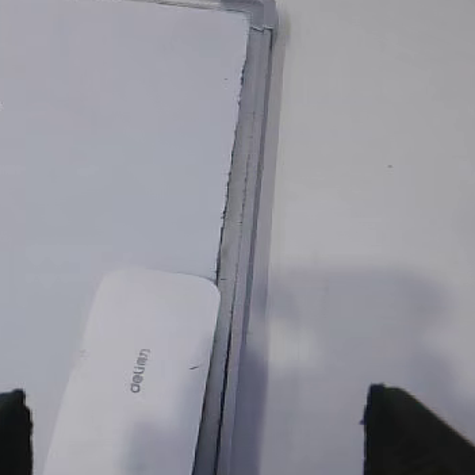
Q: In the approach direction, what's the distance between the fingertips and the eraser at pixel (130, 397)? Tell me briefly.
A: 14.4 cm or so.
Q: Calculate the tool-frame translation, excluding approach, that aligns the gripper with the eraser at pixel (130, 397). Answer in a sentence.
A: It's 2.6 cm to the left and 8.7 cm down in the gripper's frame.
